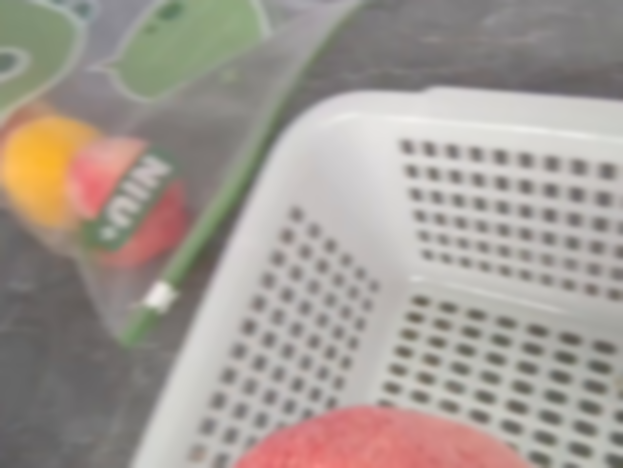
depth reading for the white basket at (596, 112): 22.0 cm.
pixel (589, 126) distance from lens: 21.9 cm.
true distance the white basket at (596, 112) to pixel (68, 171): 30.6 cm.
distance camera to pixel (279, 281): 26.7 cm.
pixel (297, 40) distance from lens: 40.9 cm.
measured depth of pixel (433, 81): 39.4 cm.
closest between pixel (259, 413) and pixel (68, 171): Pixel (259, 413).
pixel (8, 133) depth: 42.1 cm.
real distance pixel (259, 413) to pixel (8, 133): 27.4 cm.
